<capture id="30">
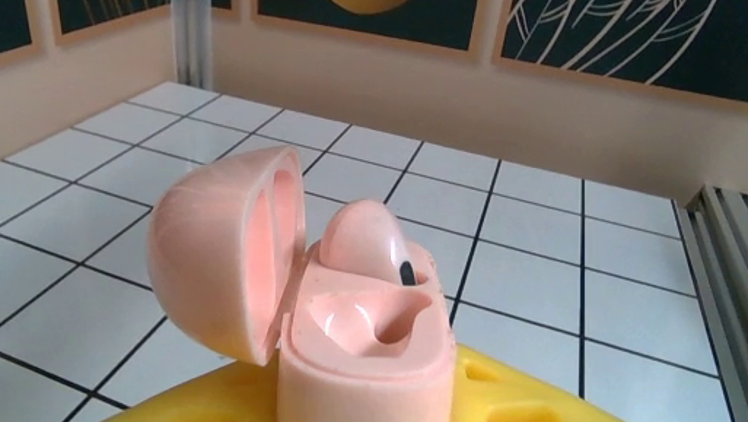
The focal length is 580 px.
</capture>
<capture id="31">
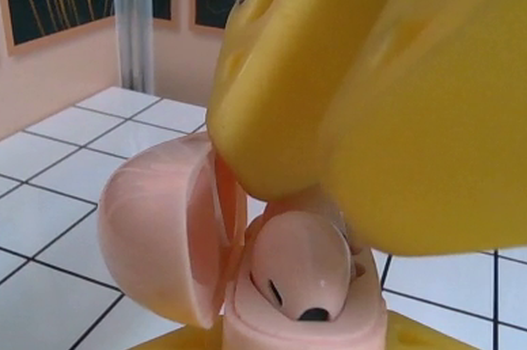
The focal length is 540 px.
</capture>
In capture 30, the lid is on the left.
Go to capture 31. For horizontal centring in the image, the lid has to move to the right.
